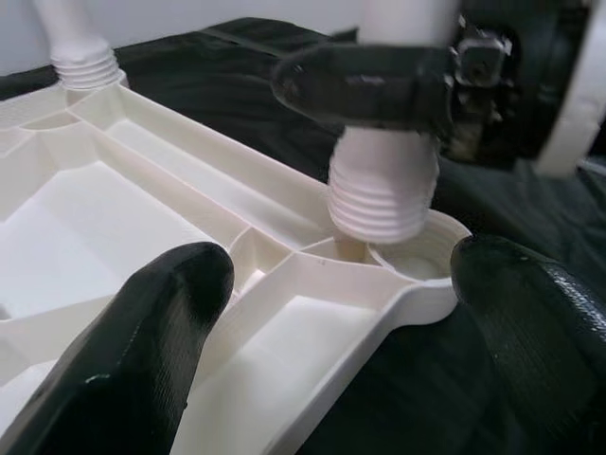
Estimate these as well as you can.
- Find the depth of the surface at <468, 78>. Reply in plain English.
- The camera is separated from the surface at <468, 78> by 107 mm.
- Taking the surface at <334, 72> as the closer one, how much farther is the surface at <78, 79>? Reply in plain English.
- The extra depth of the surface at <78, 79> over the surface at <334, 72> is 213 mm.
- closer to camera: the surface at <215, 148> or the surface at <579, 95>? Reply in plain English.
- Depth-wise, of the surface at <215, 148> and the surface at <579, 95>, the nearer is the surface at <579, 95>.
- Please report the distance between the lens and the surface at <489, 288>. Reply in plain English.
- The surface at <489, 288> has a depth from the camera of 82 mm.
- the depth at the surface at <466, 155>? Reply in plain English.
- Along the camera's viewing axis, the surface at <466, 155> is 125 mm out.
